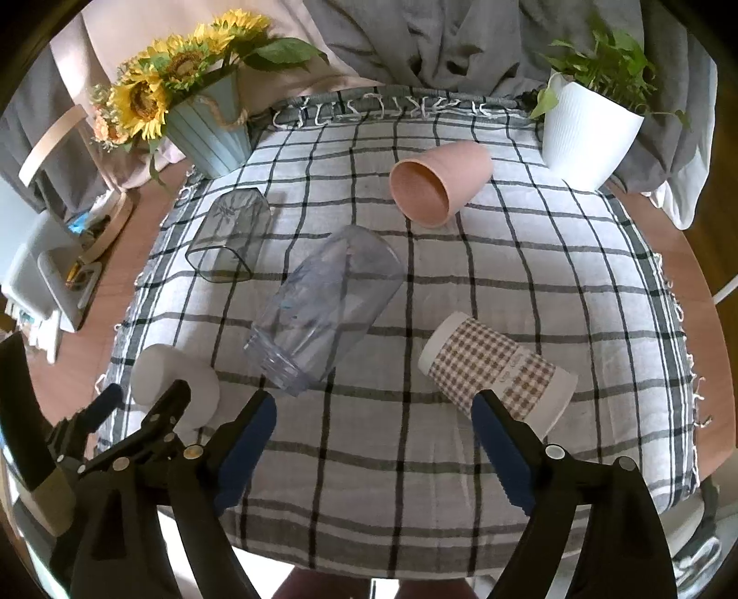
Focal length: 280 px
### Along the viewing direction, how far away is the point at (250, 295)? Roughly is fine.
About 261 mm.

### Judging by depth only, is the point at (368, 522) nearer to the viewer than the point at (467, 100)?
yes

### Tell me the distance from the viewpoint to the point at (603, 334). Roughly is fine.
Its depth is about 206 mm.

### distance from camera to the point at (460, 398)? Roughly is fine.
Maybe 165 mm.

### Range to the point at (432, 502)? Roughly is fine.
Maybe 169 mm.

